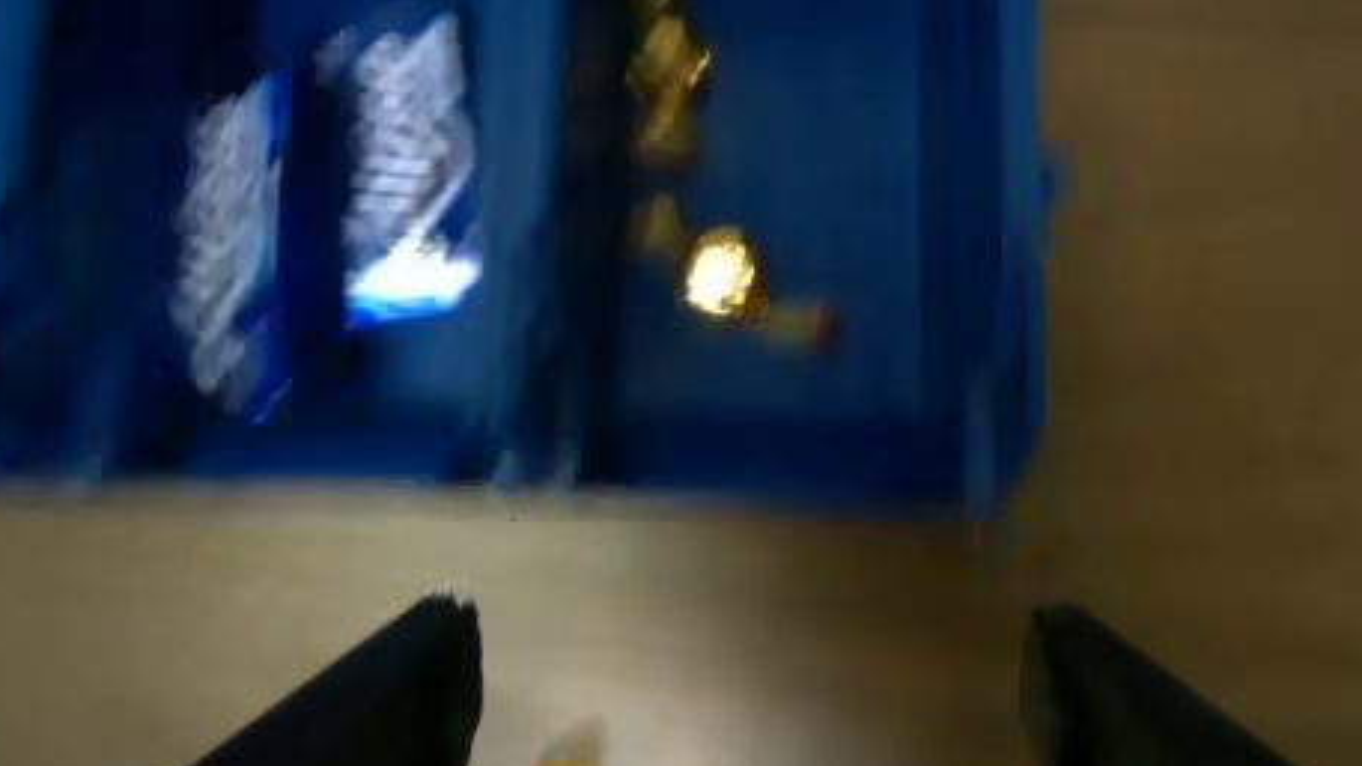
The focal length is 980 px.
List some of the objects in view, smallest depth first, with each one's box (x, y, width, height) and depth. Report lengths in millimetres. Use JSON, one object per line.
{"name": "blue and white packet", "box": [170, 72, 122, 348], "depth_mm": 221}
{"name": "blue and white packet", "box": [316, 6, 167, 322], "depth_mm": 235}
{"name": "gold wrapped candy", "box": [632, 194, 205, 155], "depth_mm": 257}

